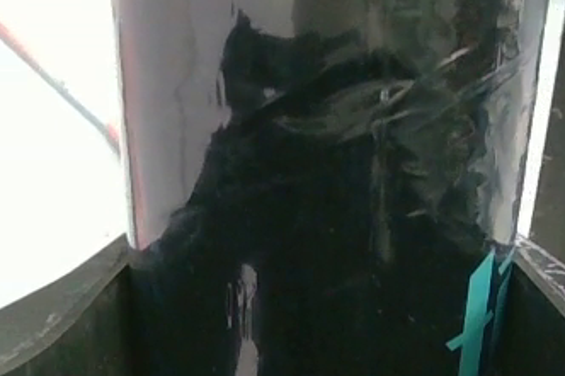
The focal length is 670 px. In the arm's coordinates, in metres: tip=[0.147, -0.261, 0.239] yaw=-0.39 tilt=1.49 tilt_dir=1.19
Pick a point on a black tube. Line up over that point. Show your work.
Black tube: pixel (327, 46)
Where the gripper would land: (324, 230)
Error right in the image ≈ 0.009 m
Error up in the image ≈ -0.014 m, ignoring height (the point only appears above the landing spot because of the viewpoint)
Image right, in the arm's axes = (cos(yaw), sin(yaw)) = (cos(-0.39), sin(-0.39)) = (0.925, -0.380)
Image up, in the arm's axes = (-sin(yaw), cos(yaw)) = (0.380, 0.925)
Move = error right · image right + error up · image up = 0.009 · (0.925, -0.380) + (-0.014) · (0.380, 0.925) = (0.003, -0.016) m
Target = tip + move = (0.147, -0.261) + (0.003, -0.016) = (0.150, -0.277) m
Distance to move = √(0.003² + (-0.016)²) = 0.016 m
Lined up before moving (within 0.02 m)? 0.016 < 0.02, so yes
